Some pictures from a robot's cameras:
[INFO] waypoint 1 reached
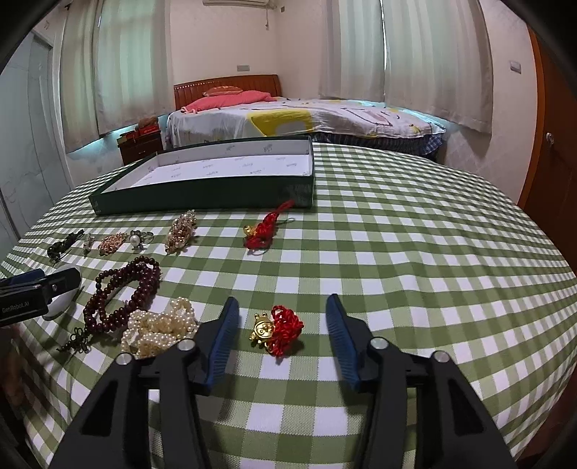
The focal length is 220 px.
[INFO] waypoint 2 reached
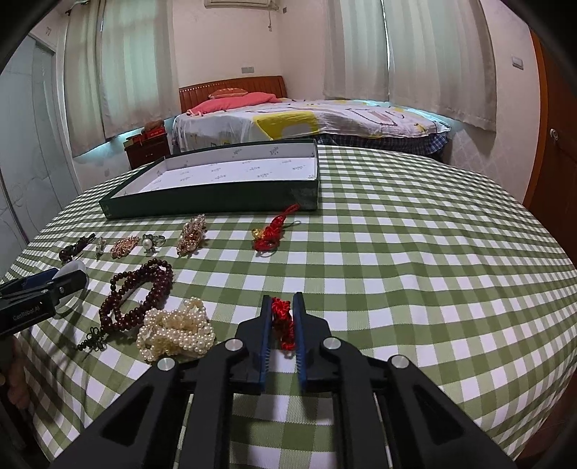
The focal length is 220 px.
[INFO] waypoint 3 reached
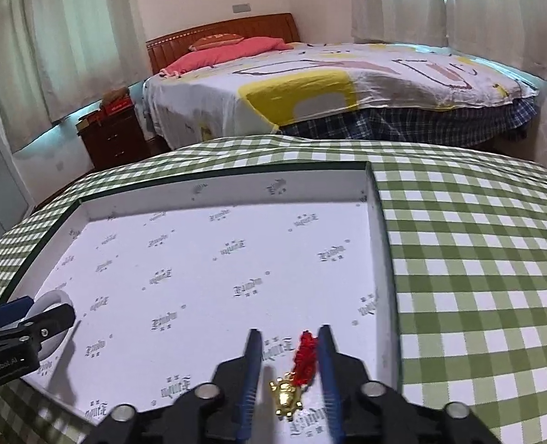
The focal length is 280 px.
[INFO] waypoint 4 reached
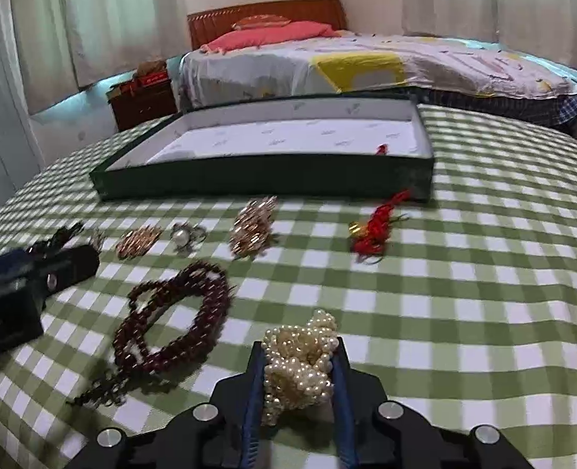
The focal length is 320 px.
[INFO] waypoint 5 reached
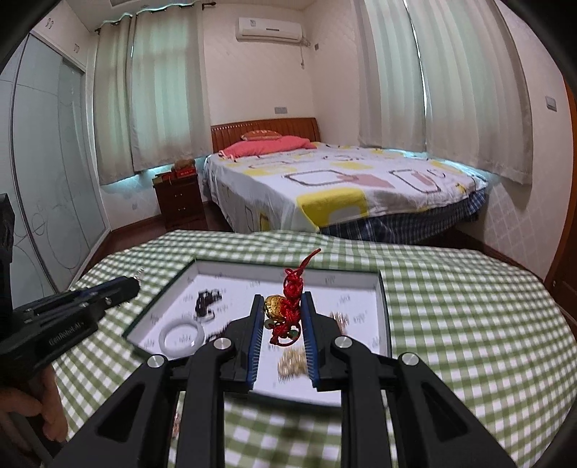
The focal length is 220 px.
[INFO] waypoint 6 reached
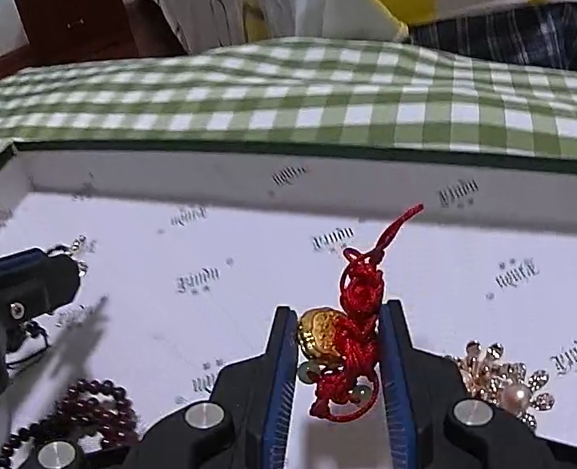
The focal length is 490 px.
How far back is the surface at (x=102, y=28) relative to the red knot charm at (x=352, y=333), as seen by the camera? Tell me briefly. Roughly 1722 millimetres farther from the camera.
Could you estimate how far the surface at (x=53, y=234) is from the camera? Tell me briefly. 242 millimetres, roughly.
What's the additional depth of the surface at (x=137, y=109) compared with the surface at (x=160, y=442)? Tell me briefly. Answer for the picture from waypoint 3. 1904 millimetres behind.
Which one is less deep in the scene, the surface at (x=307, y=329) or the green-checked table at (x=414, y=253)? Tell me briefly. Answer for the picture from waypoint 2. Going with the surface at (x=307, y=329).
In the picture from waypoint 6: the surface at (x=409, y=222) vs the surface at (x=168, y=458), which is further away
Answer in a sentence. The surface at (x=409, y=222) is the more distant one.
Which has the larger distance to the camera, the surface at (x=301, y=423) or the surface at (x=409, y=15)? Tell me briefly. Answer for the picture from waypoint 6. Looks like the surface at (x=409, y=15).
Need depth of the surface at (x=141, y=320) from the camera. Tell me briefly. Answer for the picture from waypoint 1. About 104 millimetres from the camera.
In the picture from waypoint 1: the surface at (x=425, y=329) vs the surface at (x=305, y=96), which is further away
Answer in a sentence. It's the surface at (x=305, y=96).
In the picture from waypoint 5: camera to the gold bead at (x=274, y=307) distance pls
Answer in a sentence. The gold bead at (x=274, y=307) sits about 118 millimetres away.
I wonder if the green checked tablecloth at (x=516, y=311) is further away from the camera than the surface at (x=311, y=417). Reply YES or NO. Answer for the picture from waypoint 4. YES
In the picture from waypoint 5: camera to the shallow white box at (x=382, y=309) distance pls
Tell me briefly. Around 258 millimetres.
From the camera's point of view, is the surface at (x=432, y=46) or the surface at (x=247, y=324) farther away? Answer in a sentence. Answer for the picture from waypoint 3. The surface at (x=432, y=46) is deeper.
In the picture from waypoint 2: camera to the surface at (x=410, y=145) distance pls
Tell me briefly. 931 millimetres, roughly.
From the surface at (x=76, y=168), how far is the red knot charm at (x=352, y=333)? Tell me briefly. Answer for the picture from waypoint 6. About 200 millimetres.
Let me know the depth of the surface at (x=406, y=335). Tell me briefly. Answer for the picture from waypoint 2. 110 millimetres from the camera.
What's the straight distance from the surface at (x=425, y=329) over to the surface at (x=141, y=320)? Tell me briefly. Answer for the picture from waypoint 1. Looks like 168 millimetres.
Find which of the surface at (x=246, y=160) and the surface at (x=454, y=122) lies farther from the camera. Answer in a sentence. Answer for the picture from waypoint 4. The surface at (x=454, y=122) is farther.
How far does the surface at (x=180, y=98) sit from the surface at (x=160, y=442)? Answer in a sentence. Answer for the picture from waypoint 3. It's about 888 millimetres.
